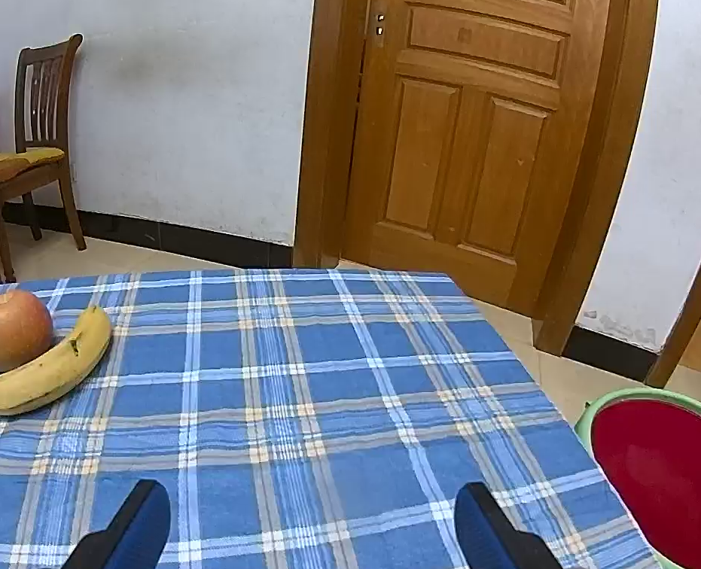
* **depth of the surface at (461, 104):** 1.47 meters.
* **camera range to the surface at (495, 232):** 1.60 meters.
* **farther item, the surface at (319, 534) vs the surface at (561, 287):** The surface at (561, 287).
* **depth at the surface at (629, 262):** 1.27 meters.
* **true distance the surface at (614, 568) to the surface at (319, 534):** 0.20 meters.
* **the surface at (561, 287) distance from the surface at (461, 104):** 0.68 meters.
